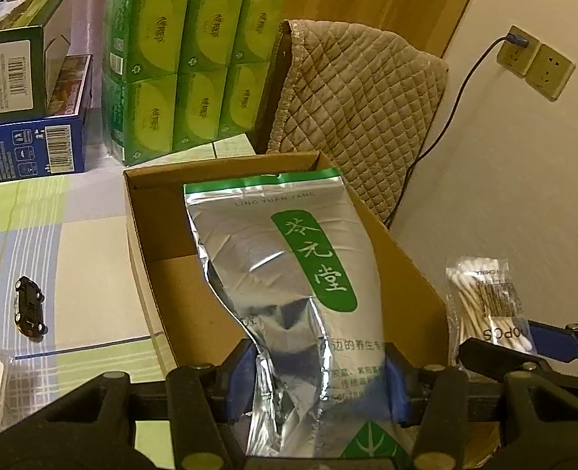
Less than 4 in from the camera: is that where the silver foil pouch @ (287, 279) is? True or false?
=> False.
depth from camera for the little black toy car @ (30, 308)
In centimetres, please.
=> Depth: 33.4 cm.
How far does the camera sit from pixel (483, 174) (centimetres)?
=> Looks like 77.7 cm.
